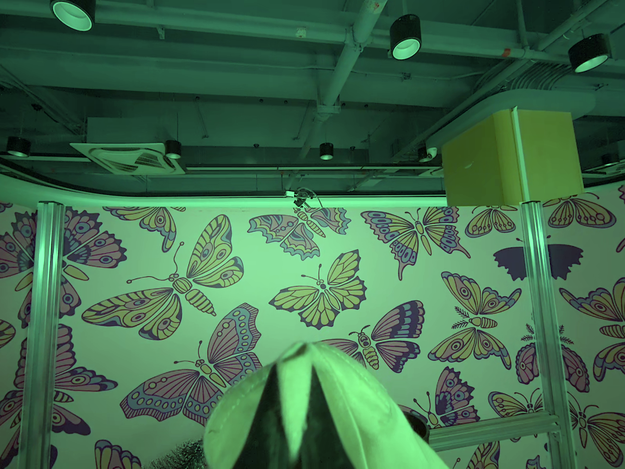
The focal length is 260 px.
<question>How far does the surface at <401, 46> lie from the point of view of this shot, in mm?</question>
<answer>1530</answer>
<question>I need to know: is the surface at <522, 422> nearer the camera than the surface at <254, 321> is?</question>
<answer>no</answer>
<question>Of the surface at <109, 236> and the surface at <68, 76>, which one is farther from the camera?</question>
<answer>surface at <68, 76></answer>
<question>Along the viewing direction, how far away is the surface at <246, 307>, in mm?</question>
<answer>629</answer>
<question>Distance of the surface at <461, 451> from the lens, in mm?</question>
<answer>697</answer>
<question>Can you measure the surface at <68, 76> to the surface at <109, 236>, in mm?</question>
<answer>2324</answer>
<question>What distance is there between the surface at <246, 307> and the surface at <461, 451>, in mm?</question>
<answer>639</answer>
